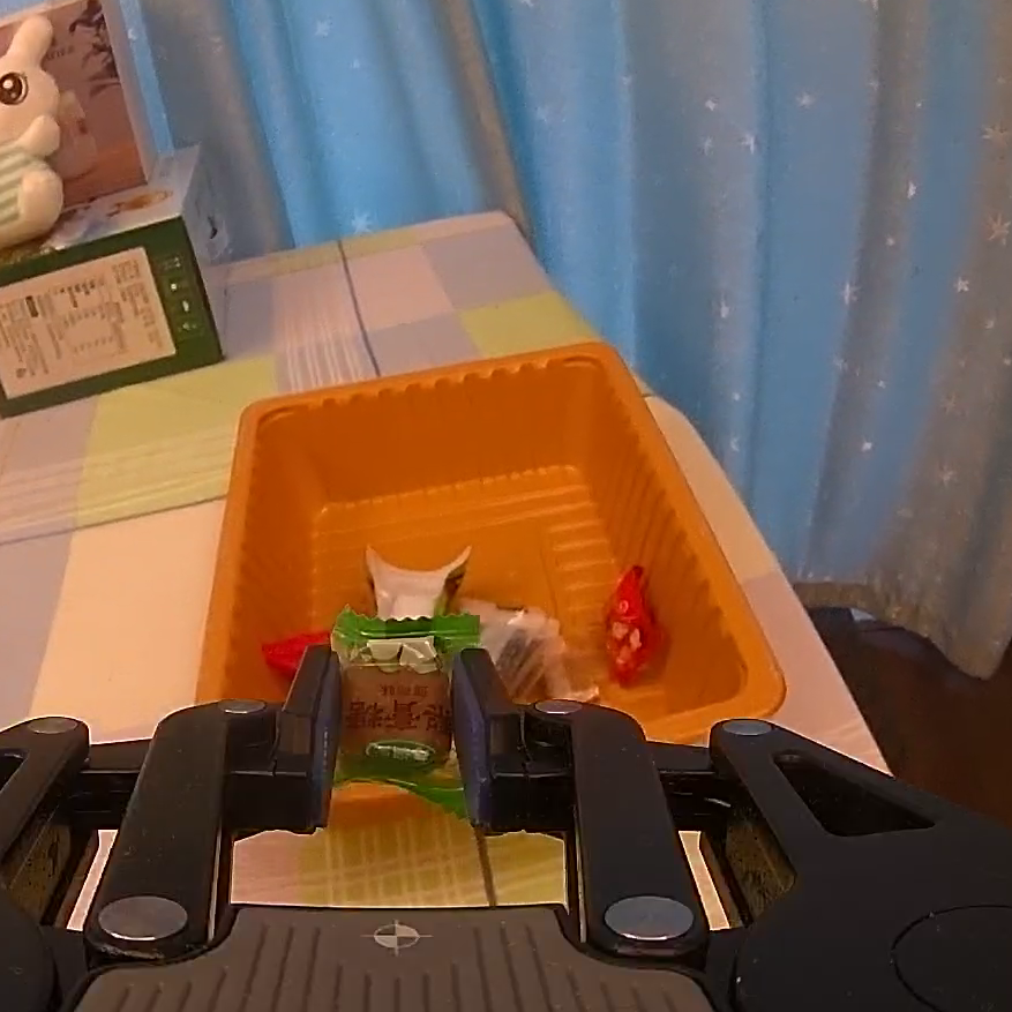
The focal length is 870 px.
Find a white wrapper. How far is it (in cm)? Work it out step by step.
Pixel: (413, 582)
Opposite edges: (370, 583), (459, 583)
Size in pixels = 459 - 370 = 89 px
Actual size ≈ 4.1 cm
Distance from the camera = focal length · actual size / size in pixels = 870 · 4.1 / 89 = 40.1 cm
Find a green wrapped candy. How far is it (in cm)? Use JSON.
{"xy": [398, 679], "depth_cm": 13.7}
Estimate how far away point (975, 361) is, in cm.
92.4
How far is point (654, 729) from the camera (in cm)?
28.0
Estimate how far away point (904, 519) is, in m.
1.121
